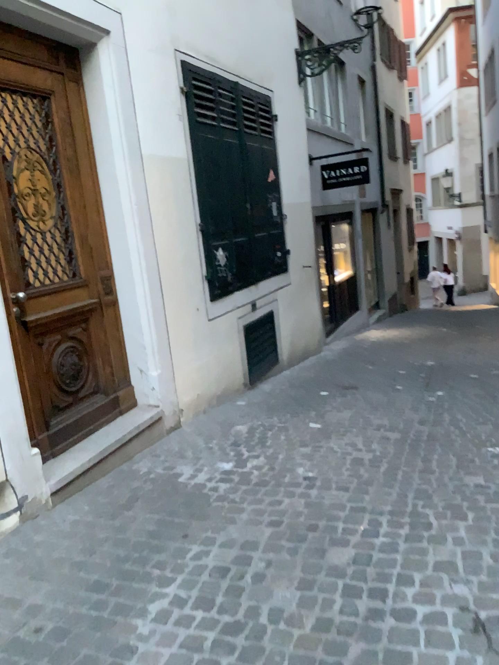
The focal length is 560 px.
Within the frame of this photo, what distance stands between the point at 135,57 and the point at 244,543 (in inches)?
132

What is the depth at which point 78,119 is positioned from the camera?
3.75 meters

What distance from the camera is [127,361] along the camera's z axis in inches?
162

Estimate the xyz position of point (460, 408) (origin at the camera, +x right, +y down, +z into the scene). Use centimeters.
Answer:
(171, 67, 448)

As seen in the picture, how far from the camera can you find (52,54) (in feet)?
11.5

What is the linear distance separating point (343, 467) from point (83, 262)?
2.17 m

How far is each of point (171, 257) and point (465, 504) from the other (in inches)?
109

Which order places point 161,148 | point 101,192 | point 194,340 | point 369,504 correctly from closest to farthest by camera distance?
point 369,504 < point 101,192 < point 161,148 < point 194,340

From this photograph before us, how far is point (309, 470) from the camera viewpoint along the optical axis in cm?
338

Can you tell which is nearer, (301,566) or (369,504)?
(301,566)

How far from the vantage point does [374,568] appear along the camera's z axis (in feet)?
7.43

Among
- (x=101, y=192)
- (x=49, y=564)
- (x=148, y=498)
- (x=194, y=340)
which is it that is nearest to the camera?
(x=49, y=564)

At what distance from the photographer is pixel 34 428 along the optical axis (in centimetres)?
307

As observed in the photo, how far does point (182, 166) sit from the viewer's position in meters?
4.59

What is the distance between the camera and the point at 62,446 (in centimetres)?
347

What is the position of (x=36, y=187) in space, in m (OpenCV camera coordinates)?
(-1.28, -0.84, 3.37)

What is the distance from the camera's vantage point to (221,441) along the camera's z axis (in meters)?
4.02

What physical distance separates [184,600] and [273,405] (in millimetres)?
2800

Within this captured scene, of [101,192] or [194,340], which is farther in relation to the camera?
[194,340]

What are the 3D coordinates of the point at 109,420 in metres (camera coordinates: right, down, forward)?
(-0.98, 0.68, 3.93)

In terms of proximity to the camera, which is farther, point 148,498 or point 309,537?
point 148,498

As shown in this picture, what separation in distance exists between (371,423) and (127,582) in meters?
2.42

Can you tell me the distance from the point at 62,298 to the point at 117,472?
1.16 m
